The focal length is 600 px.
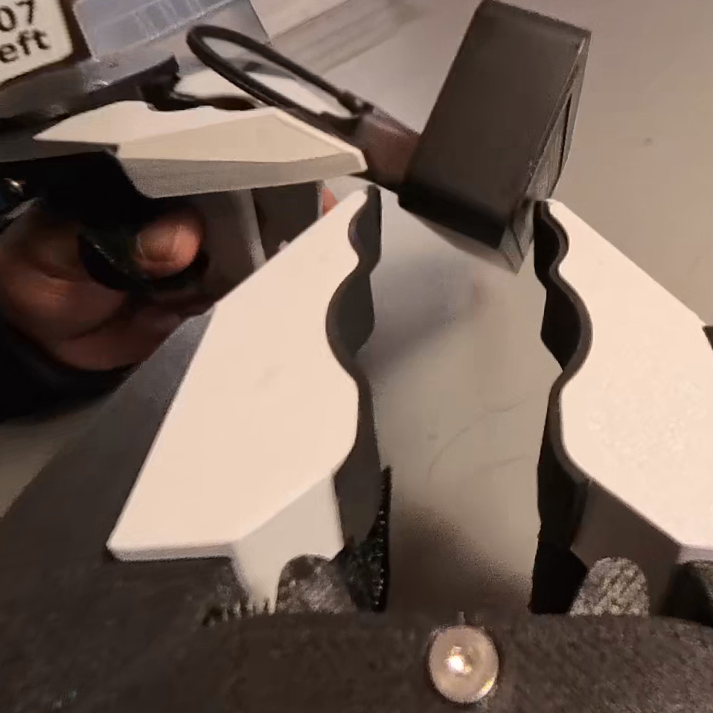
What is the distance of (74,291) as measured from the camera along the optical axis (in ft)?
0.81

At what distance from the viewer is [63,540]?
7.4 centimetres

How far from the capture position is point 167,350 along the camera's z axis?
0.10m

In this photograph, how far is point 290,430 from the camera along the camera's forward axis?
0.266 ft

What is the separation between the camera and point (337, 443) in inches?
3.10

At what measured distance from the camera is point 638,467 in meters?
0.07

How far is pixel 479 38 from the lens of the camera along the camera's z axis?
0.370 feet

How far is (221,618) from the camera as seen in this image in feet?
0.22
